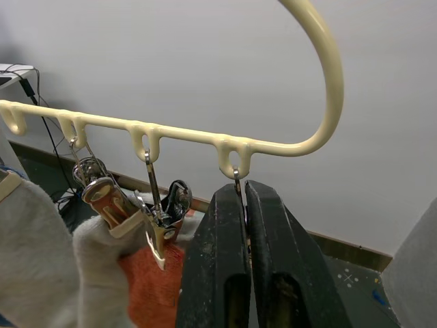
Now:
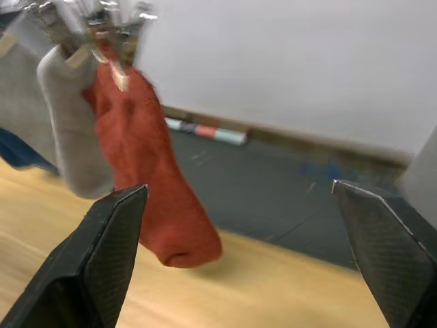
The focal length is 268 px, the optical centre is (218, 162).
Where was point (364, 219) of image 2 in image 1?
on the gripper
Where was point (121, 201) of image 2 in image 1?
on the gripper
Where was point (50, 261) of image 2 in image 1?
on the gripper
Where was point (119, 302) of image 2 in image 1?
on the gripper
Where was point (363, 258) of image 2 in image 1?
on the gripper
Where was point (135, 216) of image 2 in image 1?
on the gripper
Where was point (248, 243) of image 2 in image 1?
out of view
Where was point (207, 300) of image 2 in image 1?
out of view
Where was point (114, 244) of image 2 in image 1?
on the gripper
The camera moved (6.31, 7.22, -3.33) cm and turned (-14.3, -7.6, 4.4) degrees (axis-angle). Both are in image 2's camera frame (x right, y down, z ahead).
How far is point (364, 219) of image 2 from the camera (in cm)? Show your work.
In image 1: it moves with the camera, so can't triangulate
Estimated depth ≈ 8.3 cm
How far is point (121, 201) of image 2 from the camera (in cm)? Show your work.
In image 1: it moves with the camera, so can't triangulate
Estimated depth ≈ 7.9 cm
